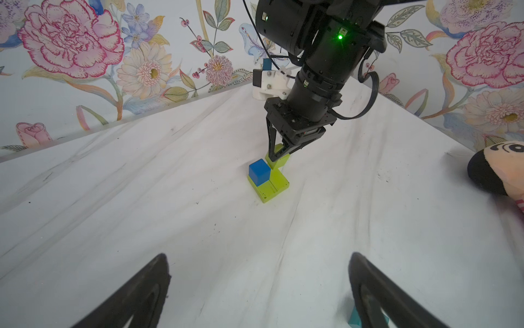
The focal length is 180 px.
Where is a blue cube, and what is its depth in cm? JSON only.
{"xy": [259, 169], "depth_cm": 33.2}
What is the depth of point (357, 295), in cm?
8.8
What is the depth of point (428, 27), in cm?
49.1
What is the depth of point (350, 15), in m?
0.161
